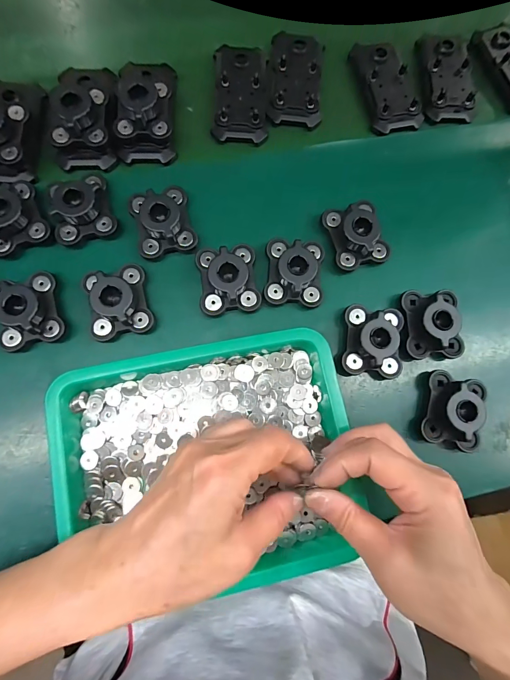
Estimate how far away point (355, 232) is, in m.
0.28
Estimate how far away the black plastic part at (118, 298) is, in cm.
27.4
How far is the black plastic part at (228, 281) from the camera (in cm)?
28.1
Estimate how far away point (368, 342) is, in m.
0.27
